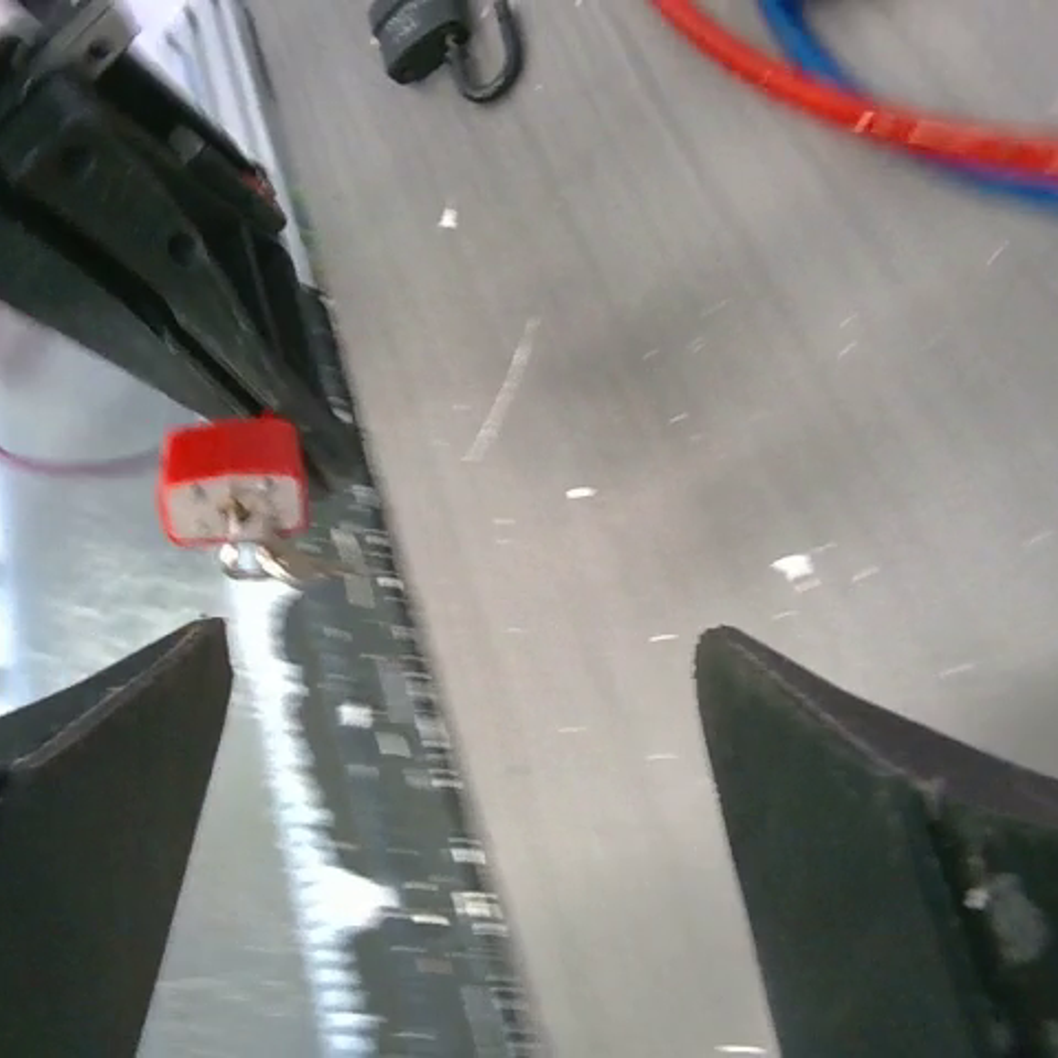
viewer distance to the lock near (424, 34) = 48.2 cm.
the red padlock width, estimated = 3.4 cm.
